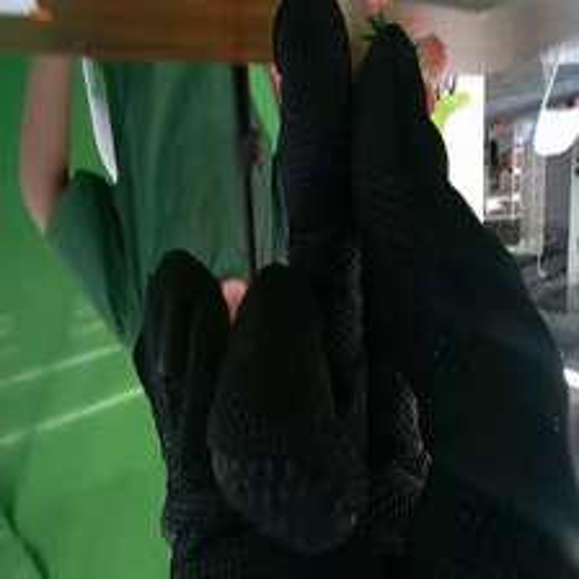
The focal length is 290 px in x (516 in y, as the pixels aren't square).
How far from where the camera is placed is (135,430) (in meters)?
1.130

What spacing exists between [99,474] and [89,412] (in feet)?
0.471

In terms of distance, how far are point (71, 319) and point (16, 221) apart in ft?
0.738

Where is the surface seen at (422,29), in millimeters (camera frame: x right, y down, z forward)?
(151, -169, 337)

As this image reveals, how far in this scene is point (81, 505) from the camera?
106.0 cm

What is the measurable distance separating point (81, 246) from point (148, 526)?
2.859 feet

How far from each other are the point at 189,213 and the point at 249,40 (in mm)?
348

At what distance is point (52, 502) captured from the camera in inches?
40.01

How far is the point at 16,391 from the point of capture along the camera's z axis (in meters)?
0.936

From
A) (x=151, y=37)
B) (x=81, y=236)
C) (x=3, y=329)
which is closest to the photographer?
(x=151, y=37)

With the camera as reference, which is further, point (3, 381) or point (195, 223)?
point (3, 381)

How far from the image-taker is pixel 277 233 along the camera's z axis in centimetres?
70.1

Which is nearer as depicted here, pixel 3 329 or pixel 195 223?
pixel 195 223

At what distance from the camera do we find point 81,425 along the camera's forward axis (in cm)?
103.6

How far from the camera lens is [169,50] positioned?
0.280m

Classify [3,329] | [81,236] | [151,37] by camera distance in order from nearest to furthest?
[151,37] → [81,236] → [3,329]

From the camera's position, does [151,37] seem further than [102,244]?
No

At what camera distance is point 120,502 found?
1124 mm

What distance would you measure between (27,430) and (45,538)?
0.783ft

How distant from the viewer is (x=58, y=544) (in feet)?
3.412

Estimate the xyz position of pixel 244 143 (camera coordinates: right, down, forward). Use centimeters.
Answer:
(-6.3, -10.5, 37.9)

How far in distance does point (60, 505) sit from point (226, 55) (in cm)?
118.8

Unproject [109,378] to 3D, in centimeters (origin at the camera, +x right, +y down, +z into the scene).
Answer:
(-67.3, 18.9, 106.9)
